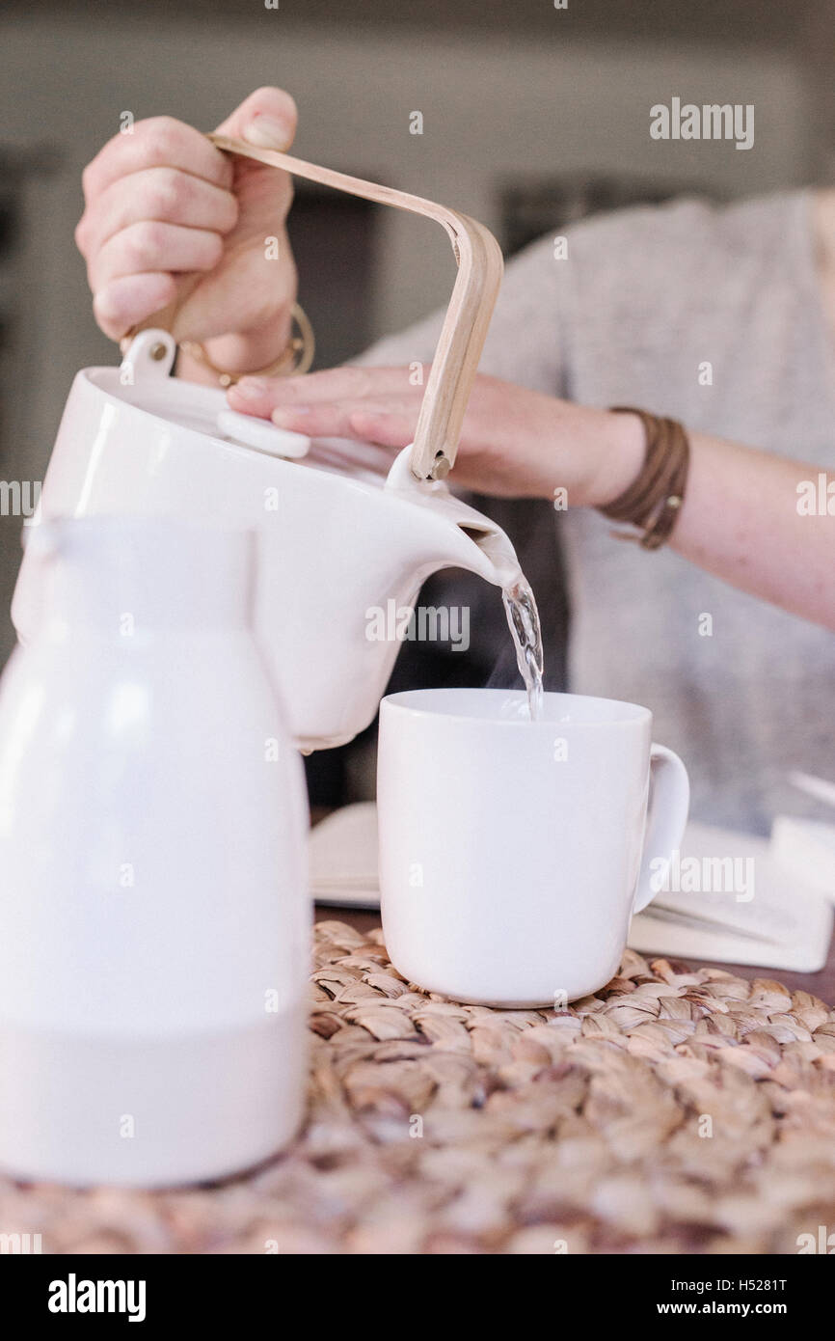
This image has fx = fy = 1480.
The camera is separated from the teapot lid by 53.9 cm.
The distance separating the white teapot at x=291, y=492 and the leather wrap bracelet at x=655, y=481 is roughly 30.8 cm.
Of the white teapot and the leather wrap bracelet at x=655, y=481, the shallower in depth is the white teapot.
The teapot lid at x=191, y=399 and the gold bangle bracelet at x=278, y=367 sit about 19.5 cm from each other.
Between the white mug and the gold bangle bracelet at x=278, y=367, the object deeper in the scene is the gold bangle bracelet.
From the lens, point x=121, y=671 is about 36.8 cm away.
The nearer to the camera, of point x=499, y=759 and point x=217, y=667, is point x=217, y=667.
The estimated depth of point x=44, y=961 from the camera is 36.1 cm.
